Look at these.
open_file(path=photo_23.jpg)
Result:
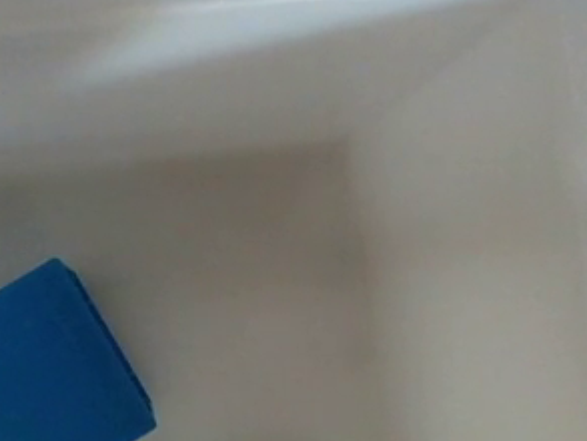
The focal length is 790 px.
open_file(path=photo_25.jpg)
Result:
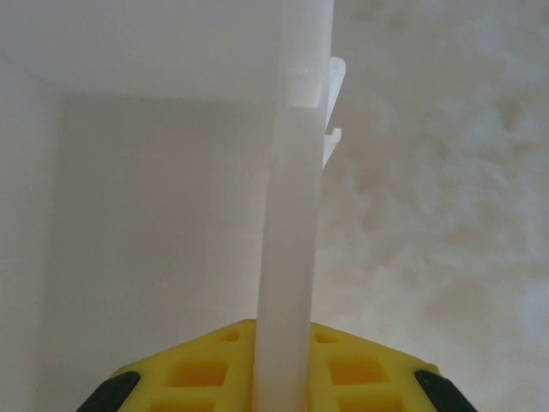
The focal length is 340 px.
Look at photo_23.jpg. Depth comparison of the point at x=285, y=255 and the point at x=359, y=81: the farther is the point at x=285, y=255.
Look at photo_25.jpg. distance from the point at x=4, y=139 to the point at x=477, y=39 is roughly 21 cm
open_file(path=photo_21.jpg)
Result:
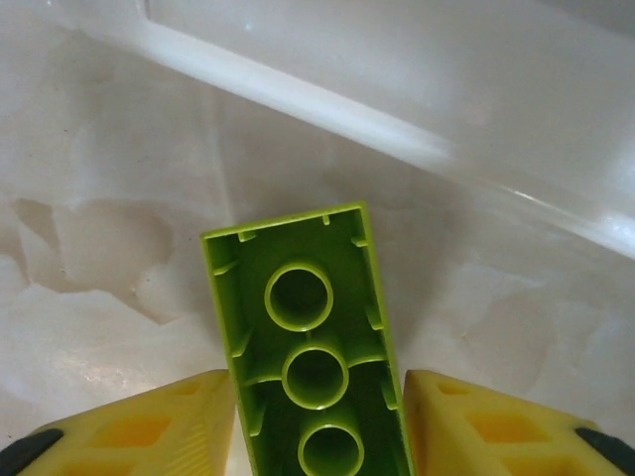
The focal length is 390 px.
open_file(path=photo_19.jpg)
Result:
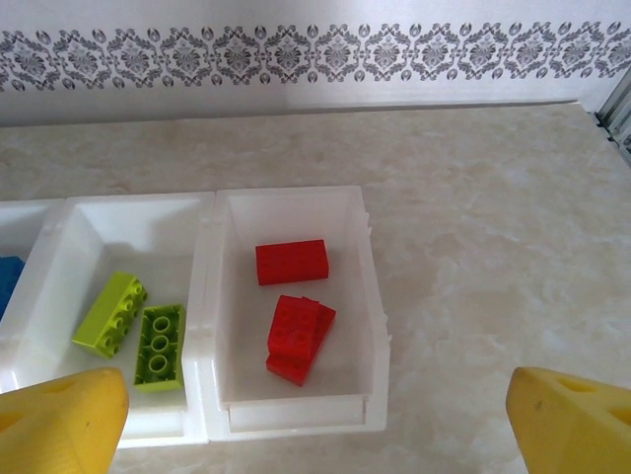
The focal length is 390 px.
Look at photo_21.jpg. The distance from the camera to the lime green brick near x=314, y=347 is 8 cm.
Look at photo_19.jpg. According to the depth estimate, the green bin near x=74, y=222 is 31 cm from the camera.
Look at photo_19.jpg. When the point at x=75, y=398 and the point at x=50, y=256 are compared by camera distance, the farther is the point at x=50, y=256.
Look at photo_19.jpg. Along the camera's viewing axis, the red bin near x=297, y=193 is 32 cm out.
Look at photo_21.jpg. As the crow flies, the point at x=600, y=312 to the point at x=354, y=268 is 6 cm.
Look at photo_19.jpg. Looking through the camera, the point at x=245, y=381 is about 31 cm away.
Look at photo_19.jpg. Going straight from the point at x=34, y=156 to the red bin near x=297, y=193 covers 35 cm.
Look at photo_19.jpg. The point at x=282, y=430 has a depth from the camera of 26 cm.
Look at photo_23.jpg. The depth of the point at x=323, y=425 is 16 cm.
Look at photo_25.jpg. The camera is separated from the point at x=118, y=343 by 15 cm.
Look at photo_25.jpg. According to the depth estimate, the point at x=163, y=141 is 15 cm from the camera.
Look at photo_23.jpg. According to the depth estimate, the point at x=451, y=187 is 12 cm from the camera.
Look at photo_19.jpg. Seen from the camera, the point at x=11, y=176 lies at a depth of 44 cm.
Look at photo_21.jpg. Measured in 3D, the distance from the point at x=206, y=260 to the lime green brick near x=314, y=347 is 3 cm.
